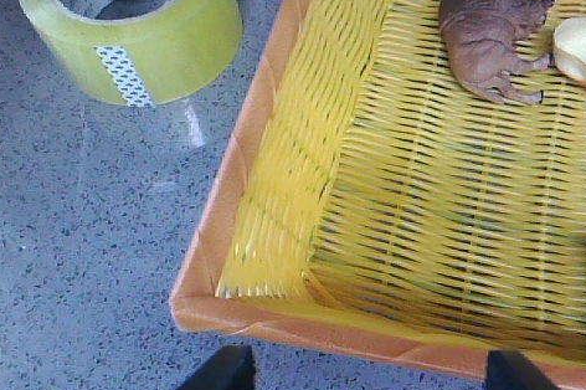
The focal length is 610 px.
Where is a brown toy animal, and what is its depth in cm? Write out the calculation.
Location: (492, 29)
Opposite edges: (441, 32), (534, 32)
Span in the image = 534 − 441 = 93 px
Actual span ≈ 4.5 cm
Distance from the camera = focal length × actual span ÷ span in the image = 610 × 4.5 ÷ 93 = 29.5 cm
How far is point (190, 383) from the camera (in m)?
0.096
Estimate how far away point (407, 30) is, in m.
0.313
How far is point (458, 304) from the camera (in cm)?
24.9
